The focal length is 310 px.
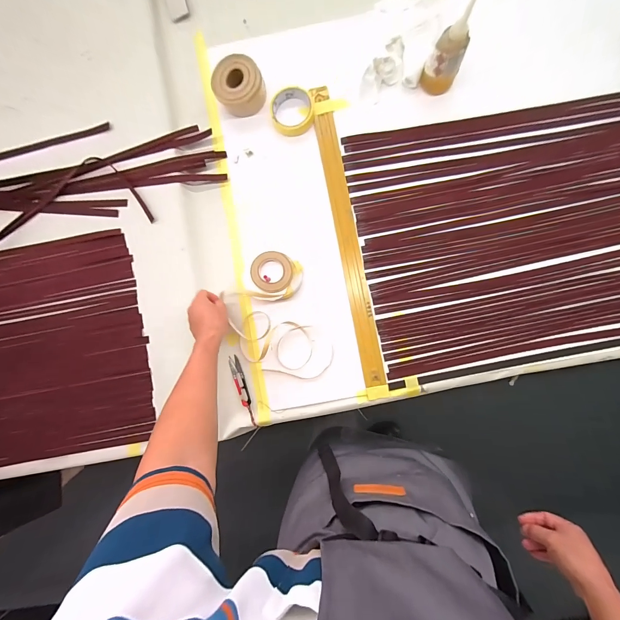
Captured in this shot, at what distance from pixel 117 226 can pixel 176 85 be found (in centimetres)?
32.7

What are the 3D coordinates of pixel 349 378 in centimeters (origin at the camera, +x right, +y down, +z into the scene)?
(8.0, 13.8, 61.9)

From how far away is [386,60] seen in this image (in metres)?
0.60

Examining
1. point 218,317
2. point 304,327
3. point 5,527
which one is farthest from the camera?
point 5,527

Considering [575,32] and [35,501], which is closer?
[575,32]

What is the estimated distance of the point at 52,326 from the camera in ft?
2.23

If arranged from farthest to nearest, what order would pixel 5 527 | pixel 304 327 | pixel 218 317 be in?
pixel 5 527
pixel 304 327
pixel 218 317

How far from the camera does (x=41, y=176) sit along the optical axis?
2.113 feet

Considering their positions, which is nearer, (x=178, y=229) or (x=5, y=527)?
(x=178, y=229)

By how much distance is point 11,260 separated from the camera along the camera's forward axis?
2.185 ft

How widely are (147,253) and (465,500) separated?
782 mm

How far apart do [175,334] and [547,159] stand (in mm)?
853

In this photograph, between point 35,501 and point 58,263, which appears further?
point 35,501

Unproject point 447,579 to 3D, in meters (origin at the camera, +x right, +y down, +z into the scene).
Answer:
(0.120, 0.234, 0.266)

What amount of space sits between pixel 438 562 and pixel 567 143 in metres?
0.78

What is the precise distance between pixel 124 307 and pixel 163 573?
56.3 centimetres

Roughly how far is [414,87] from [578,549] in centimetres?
84.0

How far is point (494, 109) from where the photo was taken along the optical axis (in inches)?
25.56

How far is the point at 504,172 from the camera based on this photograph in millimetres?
645

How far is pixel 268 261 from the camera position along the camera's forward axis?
60.0 cm

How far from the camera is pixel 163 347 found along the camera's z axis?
639 millimetres

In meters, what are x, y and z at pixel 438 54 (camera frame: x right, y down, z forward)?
(0.235, -0.467, 0.558)

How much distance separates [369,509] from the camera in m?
0.39
